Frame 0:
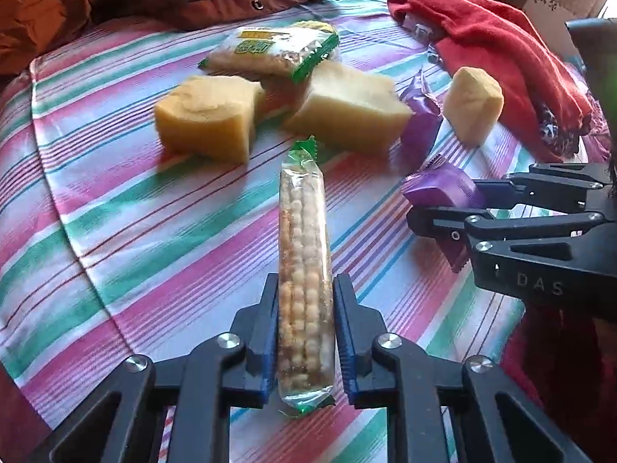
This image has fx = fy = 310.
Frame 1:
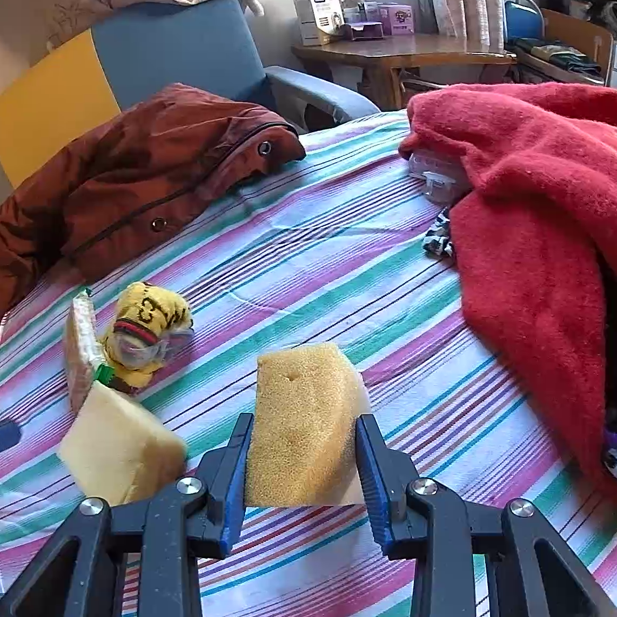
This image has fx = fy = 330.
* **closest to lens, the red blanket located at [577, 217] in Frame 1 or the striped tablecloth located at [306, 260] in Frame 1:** The red blanket
